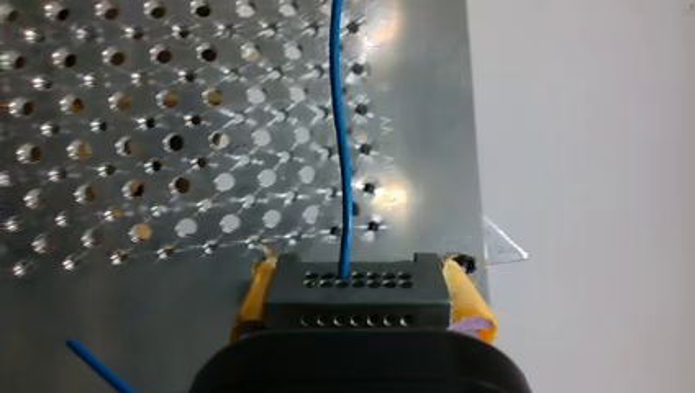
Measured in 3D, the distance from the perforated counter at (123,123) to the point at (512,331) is 242 mm.
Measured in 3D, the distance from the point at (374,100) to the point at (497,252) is 115 mm.
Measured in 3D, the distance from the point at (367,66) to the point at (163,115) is 101 mm.
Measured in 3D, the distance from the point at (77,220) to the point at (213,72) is 90 mm.
